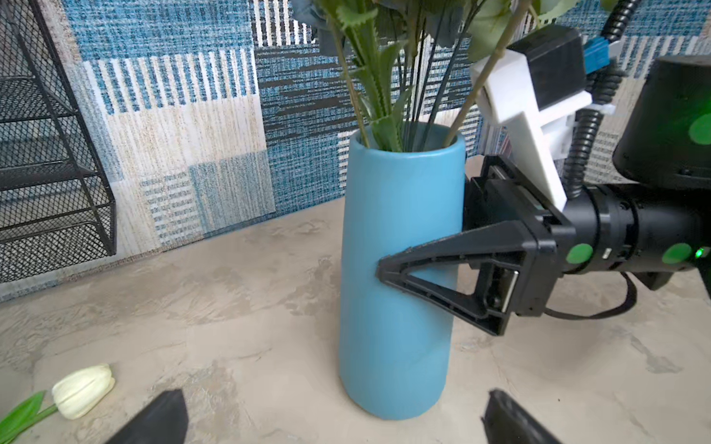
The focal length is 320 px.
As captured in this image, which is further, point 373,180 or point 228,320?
point 228,320

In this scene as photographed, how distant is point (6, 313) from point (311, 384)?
39.6 centimetres

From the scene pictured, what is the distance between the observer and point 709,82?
0.176 m

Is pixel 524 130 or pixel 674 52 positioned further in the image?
pixel 674 52

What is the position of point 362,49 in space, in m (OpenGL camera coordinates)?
(0.003, 0.080, -0.161)

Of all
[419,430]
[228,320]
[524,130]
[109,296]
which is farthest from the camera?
[109,296]

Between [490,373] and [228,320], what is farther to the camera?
[228,320]

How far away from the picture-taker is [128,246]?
1.544ft

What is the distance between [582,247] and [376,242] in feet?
0.417

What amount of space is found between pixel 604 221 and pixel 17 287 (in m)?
0.624

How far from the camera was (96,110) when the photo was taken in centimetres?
39.4

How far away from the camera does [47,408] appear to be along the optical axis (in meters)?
0.267

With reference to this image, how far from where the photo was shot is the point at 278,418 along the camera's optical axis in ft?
0.902

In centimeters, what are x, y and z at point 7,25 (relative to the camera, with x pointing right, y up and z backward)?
(-37.4, 19.8, -31.9)

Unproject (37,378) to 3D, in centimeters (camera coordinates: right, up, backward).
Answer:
(-31.7, -14.6, -29.7)

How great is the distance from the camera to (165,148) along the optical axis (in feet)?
1.495

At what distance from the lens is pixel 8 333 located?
34.1 centimetres

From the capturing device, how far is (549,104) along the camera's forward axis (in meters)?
0.176

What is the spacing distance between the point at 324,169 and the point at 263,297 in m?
0.297

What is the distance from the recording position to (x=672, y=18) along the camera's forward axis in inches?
21.21

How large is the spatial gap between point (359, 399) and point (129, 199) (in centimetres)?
41.5

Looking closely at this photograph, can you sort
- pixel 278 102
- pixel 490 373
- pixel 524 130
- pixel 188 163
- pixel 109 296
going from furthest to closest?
pixel 278 102 → pixel 188 163 → pixel 109 296 → pixel 490 373 → pixel 524 130

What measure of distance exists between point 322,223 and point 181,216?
228 millimetres
